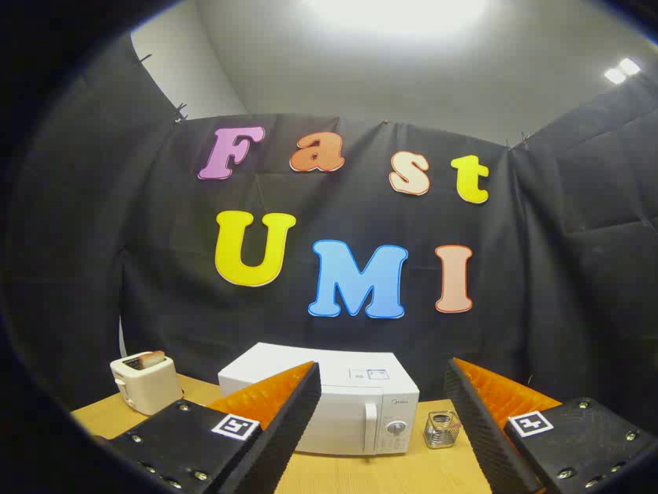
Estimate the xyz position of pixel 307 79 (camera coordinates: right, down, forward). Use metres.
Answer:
(-0.300, -1.727, 1.867)

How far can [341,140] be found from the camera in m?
1.058

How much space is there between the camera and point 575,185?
570 millimetres

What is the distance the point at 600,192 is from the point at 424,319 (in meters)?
0.824

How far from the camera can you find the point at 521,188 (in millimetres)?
910

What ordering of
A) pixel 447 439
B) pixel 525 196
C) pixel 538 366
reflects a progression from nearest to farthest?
pixel 447 439, pixel 538 366, pixel 525 196

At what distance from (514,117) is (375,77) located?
1203mm

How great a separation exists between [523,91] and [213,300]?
8.431ft

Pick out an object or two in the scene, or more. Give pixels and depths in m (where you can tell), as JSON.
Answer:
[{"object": "white microwave", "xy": [355, 409], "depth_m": 0.385}, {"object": "small clear glass jar", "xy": [440, 429]}, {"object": "wooden table", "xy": [385, 488]}, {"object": "cream toaster", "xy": [145, 382]}]

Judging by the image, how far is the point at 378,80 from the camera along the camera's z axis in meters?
1.690

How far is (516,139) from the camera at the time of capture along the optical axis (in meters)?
1.252

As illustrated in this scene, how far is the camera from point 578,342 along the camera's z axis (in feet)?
1.454

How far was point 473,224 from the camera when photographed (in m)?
0.940

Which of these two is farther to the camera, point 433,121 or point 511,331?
point 433,121

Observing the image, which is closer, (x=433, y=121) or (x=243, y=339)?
(x=243, y=339)

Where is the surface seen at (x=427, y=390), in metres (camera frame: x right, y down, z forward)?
(0.337, 0.610, 0.765)

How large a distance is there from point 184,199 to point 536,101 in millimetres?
2515

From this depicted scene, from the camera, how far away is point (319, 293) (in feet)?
2.907
